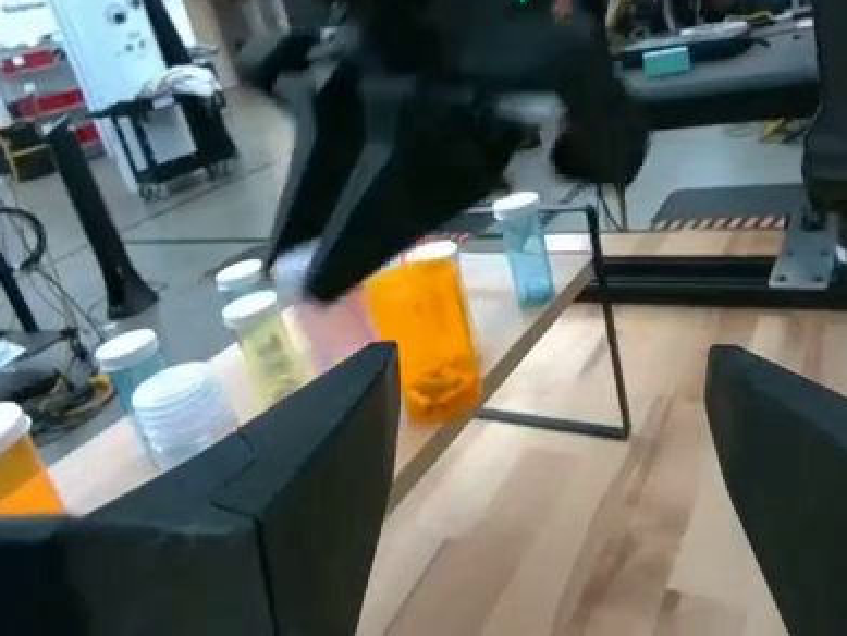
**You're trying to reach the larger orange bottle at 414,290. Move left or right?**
Measured against the claw, the larger orange bottle at 414,290 lies left.

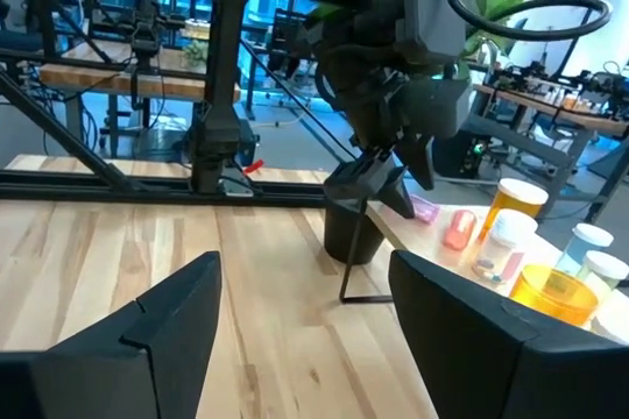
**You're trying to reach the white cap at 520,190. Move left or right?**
Measured against the claw, the white cap at 520,190 lies right.

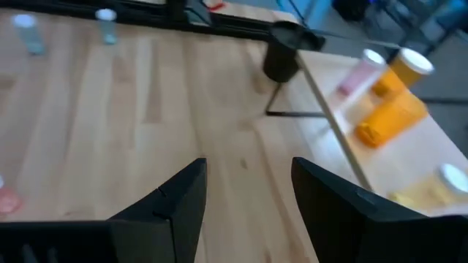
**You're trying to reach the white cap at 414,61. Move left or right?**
Measured against the claw, the white cap at 414,61 lies right.

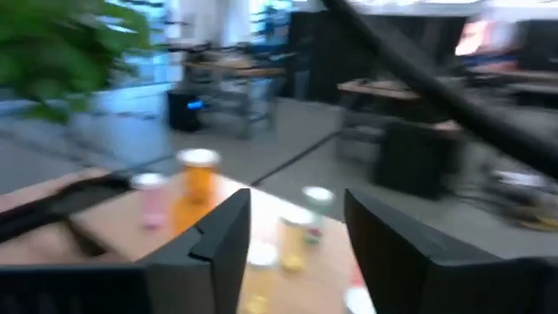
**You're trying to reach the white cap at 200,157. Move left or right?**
Measured against the claw, the white cap at 200,157 lies left.

